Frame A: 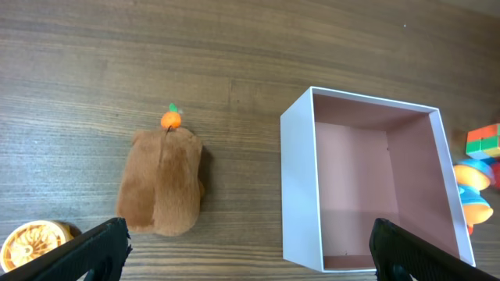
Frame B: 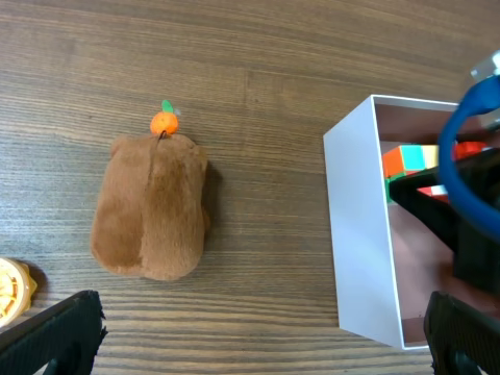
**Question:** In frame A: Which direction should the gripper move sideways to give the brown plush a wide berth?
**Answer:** right

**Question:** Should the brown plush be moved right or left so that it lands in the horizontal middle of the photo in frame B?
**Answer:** right

